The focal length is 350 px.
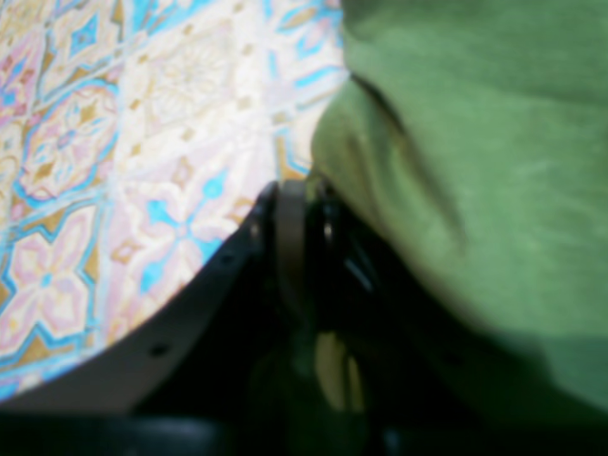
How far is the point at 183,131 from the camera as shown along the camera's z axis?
0.183 m

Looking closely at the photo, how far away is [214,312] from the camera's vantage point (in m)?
0.067

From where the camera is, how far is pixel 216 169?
16.7 cm

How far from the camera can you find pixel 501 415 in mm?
45

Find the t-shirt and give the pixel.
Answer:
(518, 190)

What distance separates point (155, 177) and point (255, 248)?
11.9 centimetres

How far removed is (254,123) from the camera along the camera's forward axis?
165 mm

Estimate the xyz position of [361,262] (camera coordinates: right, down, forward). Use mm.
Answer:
(14, 8, 84)

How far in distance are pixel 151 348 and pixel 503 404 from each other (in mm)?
54

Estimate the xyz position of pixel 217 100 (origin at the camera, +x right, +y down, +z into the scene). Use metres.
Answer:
(-0.045, -0.066, 0.179)

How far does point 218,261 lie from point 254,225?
0.015 m

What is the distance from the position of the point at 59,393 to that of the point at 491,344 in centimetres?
6.9

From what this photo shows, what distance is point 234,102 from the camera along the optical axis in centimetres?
17.4

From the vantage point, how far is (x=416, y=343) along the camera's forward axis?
2.38 inches

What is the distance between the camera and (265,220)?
0.096 m
